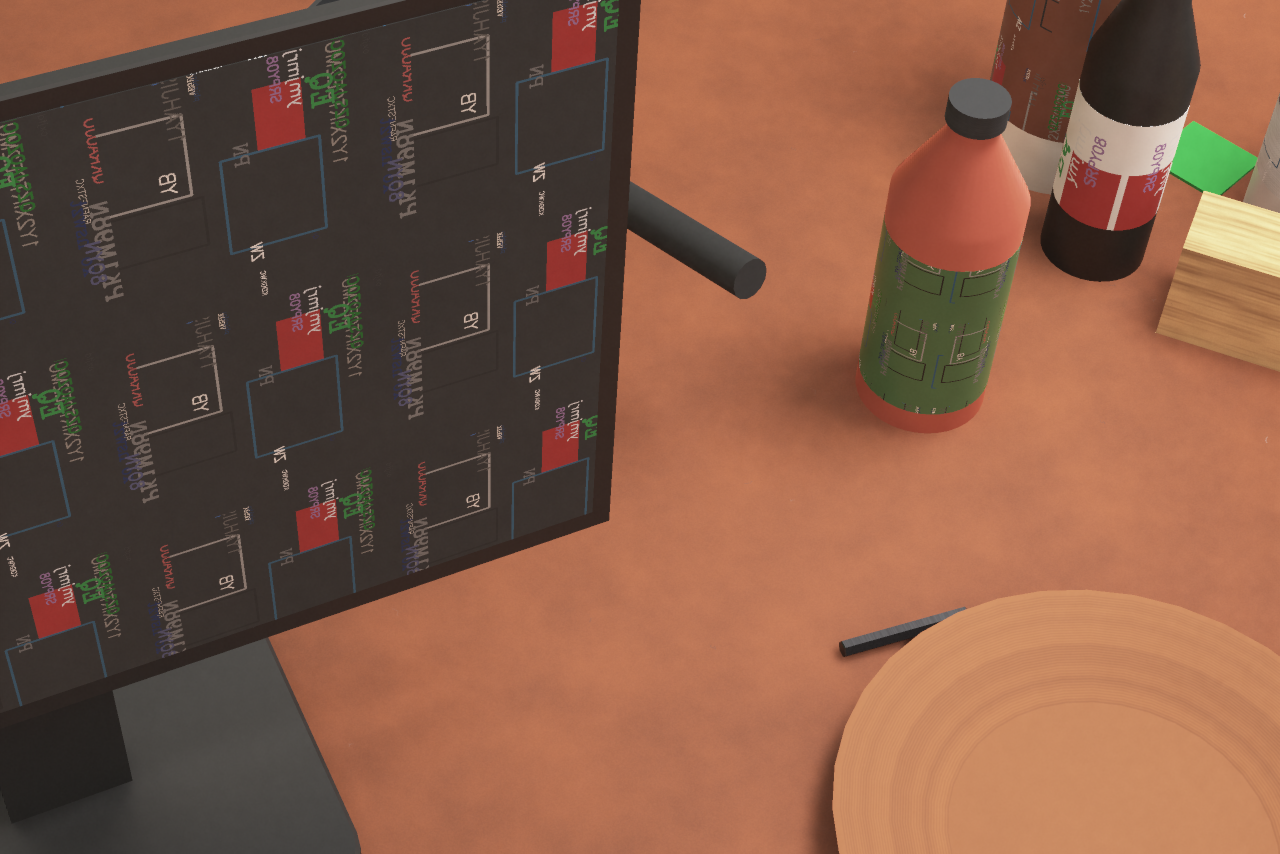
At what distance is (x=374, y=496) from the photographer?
91.2 centimetres

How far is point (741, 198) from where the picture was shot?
1289 millimetres

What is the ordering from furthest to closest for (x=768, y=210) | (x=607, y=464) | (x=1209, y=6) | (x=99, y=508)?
(x=1209, y=6) > (x=768, y=210) > (x=607, y=464) > (x=99, y=508)

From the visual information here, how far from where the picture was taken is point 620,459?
1.149 m

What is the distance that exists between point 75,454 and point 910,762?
1.368 feet

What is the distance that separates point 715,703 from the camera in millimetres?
1050

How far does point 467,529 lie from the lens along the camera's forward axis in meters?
0.957

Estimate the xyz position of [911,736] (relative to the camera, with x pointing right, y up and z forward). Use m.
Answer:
(0.127, -0.144, 1.028)

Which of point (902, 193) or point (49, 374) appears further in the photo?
point (902, 193)

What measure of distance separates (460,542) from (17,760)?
211 millimetres

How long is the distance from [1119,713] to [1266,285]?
268 millimetres

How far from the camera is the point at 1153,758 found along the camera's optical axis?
40.80 inches

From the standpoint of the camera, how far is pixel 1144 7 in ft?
3.724

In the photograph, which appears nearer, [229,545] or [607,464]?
[229,545]

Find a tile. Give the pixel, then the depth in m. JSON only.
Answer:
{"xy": [1209, 160], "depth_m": 1.329}

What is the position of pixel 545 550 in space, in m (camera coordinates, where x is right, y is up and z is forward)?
(-0.047, -0.062, 1.107)

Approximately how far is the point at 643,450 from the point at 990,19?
438 millimetres

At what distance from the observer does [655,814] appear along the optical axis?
1.007 meters
